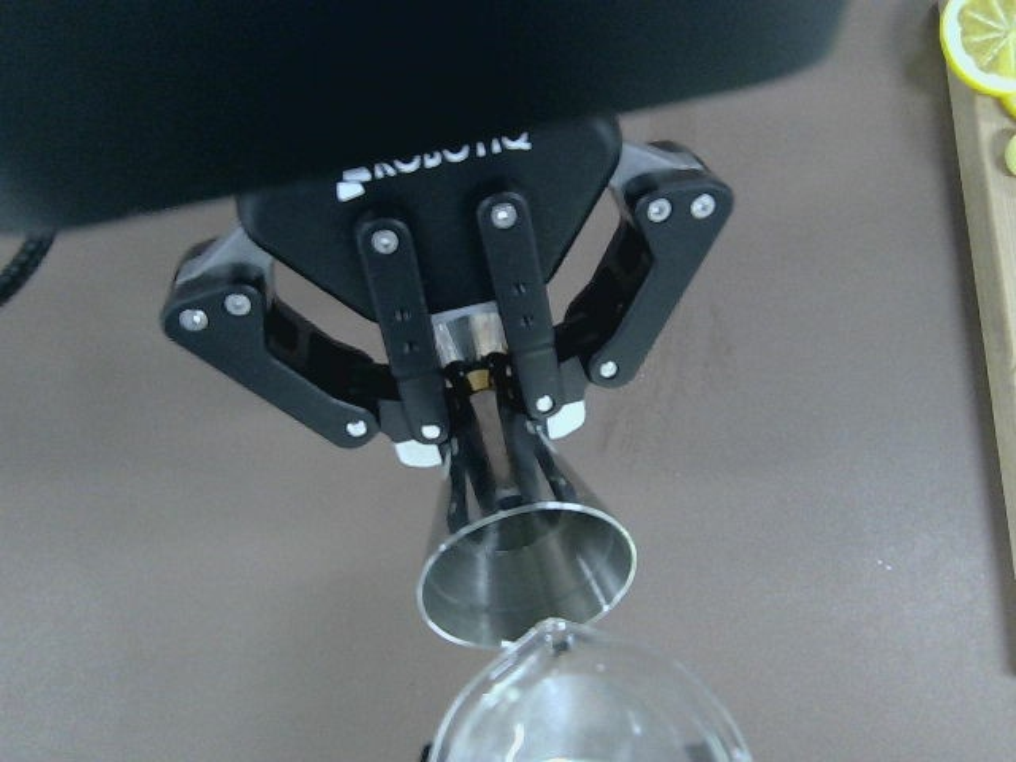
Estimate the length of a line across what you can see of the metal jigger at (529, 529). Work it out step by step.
Real span ≈ 4.8 cm
Opposite edges: (438, 509), (635, 553)
Span in pixels = √((635 − 438)² + (553 − 509)²) = 202 px
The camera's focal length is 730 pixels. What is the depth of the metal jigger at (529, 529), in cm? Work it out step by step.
Distance from the camera = focal length × real span / span in pixels = 730 × 4.8 / 202 = 17.3 cm
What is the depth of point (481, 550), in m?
0.18
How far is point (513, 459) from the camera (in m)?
0.17
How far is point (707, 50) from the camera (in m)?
0.07
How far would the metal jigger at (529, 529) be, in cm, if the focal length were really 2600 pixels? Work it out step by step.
Distance from the camera = focal length × real span / span in pixels = 2600 × 4.8 / 202 = 61.8 cm
